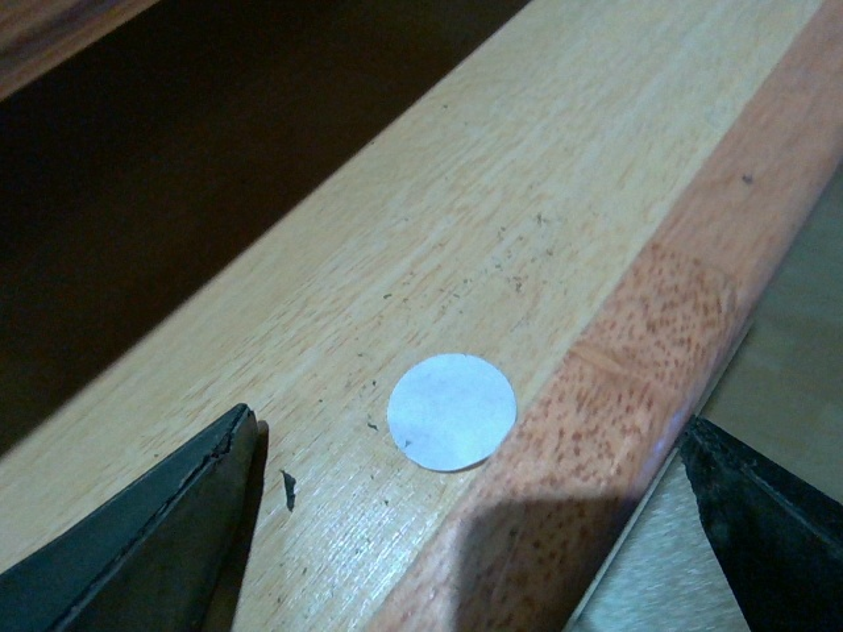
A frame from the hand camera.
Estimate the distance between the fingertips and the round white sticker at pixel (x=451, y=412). 0.5 cm
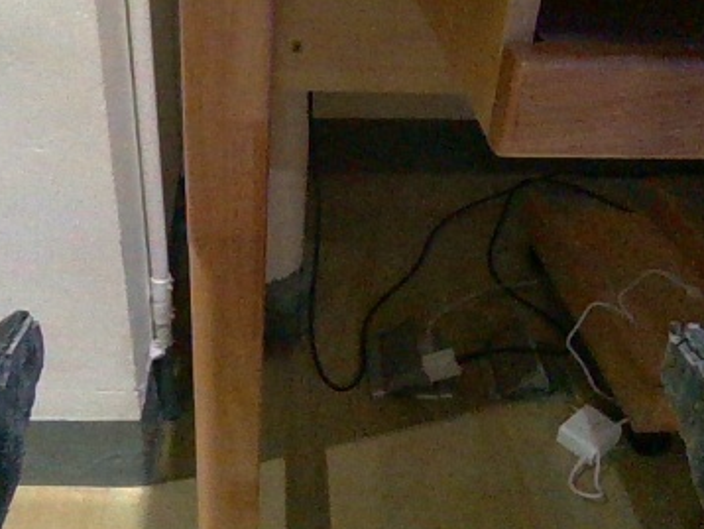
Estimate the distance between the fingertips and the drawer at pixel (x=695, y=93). 27.7 cm
